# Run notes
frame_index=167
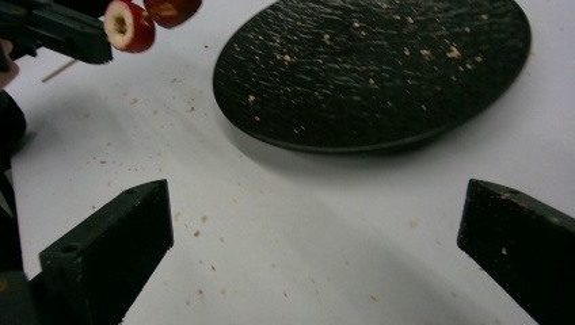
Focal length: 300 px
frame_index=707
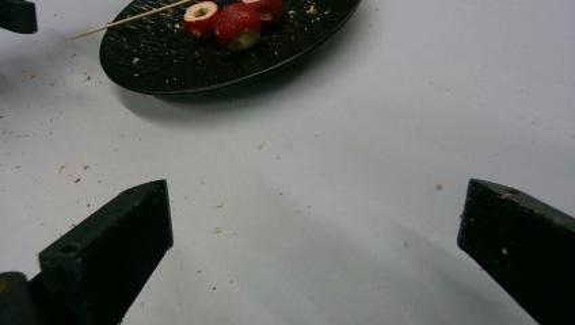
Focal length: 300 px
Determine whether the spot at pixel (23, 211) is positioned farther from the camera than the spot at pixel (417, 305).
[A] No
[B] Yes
[B] Yes

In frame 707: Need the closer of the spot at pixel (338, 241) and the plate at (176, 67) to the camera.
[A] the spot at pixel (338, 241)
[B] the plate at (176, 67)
[A] the spot at pixel (338, 241)

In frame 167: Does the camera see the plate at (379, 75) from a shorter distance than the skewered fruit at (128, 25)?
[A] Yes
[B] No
[B] No

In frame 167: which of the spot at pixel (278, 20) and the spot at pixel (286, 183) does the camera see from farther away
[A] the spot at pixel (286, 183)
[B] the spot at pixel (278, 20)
[B] the spot at pixel (278, 20)

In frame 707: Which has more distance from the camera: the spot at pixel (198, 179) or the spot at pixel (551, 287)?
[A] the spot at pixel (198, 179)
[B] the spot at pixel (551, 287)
[A] the spot at pixel (198, 179)

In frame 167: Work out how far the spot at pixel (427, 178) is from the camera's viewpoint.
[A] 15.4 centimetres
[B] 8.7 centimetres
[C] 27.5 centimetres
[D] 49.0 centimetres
[A] 15.4 centimetres

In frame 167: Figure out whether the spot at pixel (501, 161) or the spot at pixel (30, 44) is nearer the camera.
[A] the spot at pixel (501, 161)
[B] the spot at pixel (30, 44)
[A] the spot at pixel (501, 161)

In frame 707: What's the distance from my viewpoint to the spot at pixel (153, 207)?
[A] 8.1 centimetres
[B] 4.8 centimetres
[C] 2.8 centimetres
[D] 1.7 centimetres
[A] 8.1 centimetres

